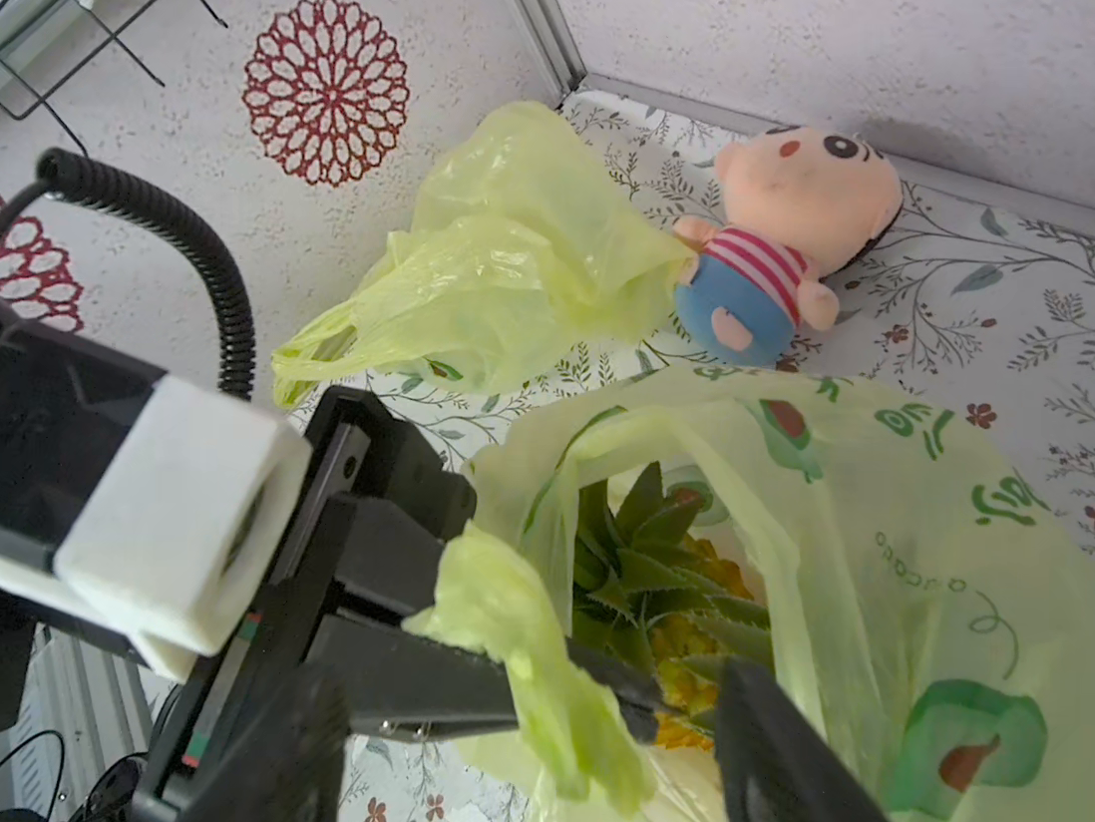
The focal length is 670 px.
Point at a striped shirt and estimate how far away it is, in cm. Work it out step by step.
Position in the image: (774, 266)
Endpoints: (722, 229), (798, 289)
Span in pixels = √((798 − 722)² + (289 − 229)²) = 97 px
Real span ≈ 6.4 cm
Depth = focal length × real span / span in pixels = 670 × 6.4 / 97 = 44.2 cm
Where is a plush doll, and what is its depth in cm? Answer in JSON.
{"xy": [814, 196], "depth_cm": 44.0}
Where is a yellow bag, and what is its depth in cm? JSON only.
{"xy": [529, 266], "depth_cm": 48.8}
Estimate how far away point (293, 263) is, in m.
0.715
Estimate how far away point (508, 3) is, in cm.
75.3
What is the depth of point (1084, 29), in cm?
39.1
